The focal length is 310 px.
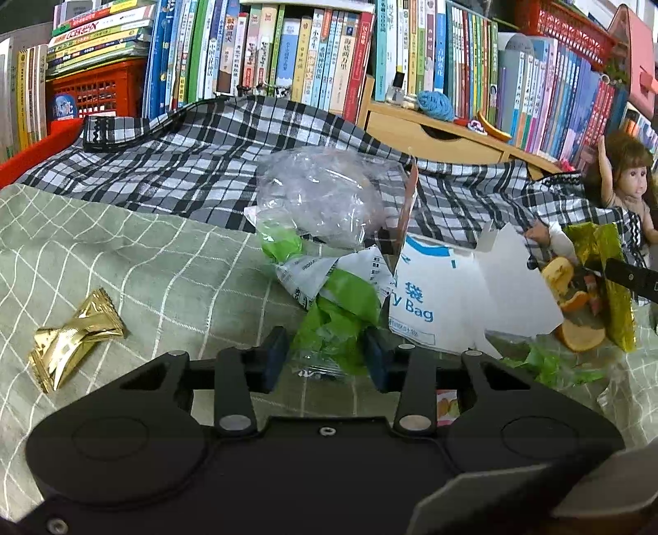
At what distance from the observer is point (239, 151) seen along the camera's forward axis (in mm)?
393

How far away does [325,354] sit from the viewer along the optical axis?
0.469 feet

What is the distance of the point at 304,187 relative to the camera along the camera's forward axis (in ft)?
0.823

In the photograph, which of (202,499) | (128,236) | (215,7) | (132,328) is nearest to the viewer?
(202,499)

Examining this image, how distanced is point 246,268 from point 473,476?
0.616ft

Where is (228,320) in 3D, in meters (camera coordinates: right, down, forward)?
(-0.056, 0.035, 0.169)

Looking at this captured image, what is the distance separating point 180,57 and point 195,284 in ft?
1.312

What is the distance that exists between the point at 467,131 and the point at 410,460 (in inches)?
18.84

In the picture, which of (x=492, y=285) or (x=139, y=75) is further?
(x=139, y=75)

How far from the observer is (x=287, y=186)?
0.824 feet

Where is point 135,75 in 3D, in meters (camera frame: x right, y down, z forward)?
(-0.304, -0.292, 0.353)

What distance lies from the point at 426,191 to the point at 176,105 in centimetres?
40.4

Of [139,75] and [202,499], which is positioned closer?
[202,499]

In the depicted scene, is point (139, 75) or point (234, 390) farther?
point (139, 75)

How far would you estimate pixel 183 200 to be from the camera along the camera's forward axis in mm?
272

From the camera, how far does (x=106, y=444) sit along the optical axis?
4.2 cm

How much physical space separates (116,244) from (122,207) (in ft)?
0.209

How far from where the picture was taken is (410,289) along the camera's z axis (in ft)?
0.702

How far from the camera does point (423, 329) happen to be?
0.624 ft

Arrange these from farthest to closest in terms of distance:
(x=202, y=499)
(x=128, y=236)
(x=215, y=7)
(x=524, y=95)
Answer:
(x=524, y=95), (x=215, y=7), (x=128, y=236), (x=202, y=499)

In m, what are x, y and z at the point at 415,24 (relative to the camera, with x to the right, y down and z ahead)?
(0.141, -0.374, 0.370)

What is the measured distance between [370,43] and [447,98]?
0.146m

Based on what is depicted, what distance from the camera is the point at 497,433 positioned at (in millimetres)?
50
